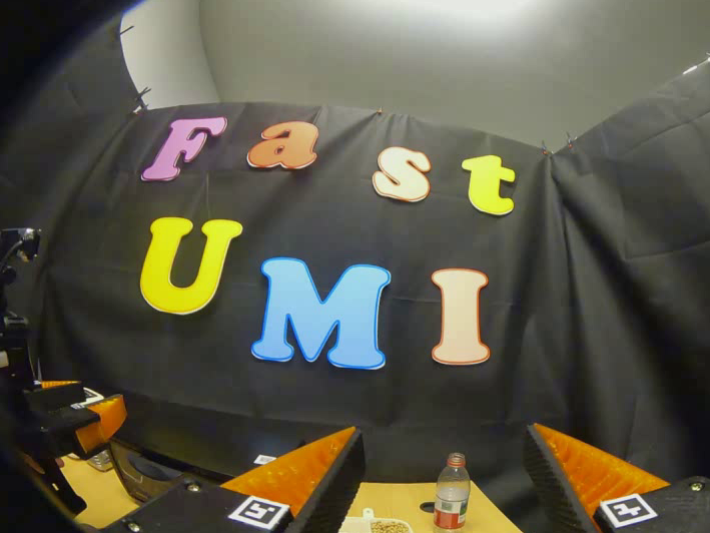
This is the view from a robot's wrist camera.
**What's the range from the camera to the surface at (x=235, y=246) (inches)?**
The surface at (x=235, y=246) has a depth from the camera of 36.5 in.

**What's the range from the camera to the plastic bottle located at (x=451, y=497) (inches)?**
The plastic bottle located at (x=451, y=497) has a depth from the camera of 15.9 in.

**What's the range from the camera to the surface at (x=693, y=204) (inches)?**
The surface at (x=693, y=204) has a depth from the camera of 16.5 in.

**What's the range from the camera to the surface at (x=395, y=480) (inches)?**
The surface at (x=395, y=480) has a depth from the camera of 27.0 in.

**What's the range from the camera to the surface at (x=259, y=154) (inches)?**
The surface at (x=259, y=154) has a depth from the camera of 40.8 in.

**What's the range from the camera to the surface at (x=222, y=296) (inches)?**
The surface at (x=222, y=296) has a depth from the camera of 34.7 in.

